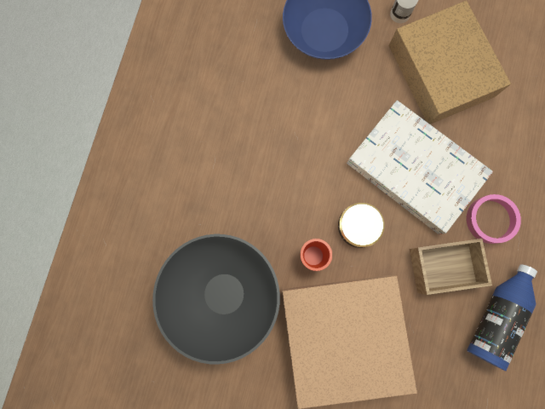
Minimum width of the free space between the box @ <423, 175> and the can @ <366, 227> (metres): 0.042
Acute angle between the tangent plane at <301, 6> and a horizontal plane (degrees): 46
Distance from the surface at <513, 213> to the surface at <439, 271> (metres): 0.180
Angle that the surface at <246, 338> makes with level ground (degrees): 60
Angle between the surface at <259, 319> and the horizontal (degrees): 54
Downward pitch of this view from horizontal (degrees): 82
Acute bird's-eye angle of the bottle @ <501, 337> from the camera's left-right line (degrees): 61
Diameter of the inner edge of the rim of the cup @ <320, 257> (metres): 0.048
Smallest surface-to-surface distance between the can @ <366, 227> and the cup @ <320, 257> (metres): 0.039
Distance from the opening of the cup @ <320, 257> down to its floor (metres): 0.071
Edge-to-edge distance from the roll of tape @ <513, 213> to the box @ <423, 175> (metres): 0.014
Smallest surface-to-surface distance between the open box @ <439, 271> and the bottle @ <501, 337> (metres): 0.020
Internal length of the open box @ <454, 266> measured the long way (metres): 0.107
